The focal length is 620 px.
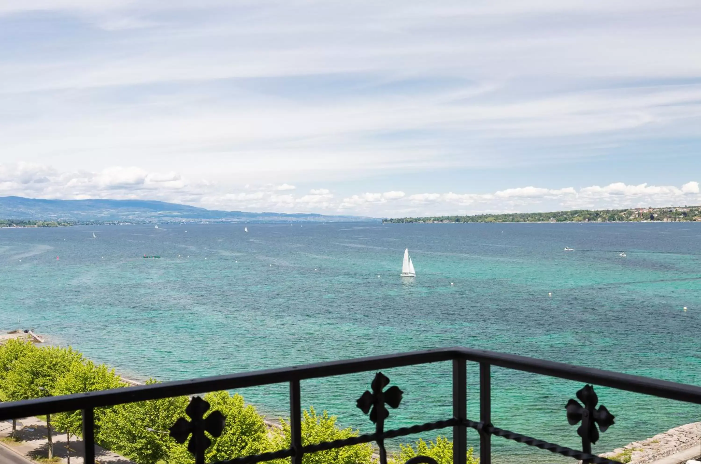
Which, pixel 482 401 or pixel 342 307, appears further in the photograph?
pixel 342 307

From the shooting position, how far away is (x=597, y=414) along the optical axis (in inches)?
83.3

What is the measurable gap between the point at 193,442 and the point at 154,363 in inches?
2207

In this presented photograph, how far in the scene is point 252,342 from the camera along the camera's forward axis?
197 ft

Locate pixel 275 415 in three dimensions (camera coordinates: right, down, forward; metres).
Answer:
(-5.15, 12.62, 42.81)

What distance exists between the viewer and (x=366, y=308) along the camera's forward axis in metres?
73.9

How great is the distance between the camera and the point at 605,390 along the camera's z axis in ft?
163

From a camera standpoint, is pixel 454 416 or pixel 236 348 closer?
pixel 454 416

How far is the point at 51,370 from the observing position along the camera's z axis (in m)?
42.1

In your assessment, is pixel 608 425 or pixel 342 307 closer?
pixel 608 425

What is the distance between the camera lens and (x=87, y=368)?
39.2 metres

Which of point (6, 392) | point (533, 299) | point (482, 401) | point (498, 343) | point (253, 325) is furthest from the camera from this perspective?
point (533, 299)

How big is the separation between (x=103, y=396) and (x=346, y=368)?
0.88 meters

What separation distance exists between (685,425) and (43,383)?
4212 centimetres

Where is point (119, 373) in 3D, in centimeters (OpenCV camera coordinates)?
(-1894, 1159, 5081)

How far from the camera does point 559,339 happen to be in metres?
58.6

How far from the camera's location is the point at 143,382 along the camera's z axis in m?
46.5

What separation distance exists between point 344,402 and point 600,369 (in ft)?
143

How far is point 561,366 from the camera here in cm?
227

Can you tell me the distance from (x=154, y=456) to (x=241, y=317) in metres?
36.6

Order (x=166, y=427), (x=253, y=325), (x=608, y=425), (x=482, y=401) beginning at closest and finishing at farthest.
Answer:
(x=608, y=425) → (x=482, y=401) → (x=166, y=427) → (x=253, y=325)

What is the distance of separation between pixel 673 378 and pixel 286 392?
98.8 ft

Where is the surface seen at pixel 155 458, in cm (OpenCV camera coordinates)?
(-1101, 1272, 3494)
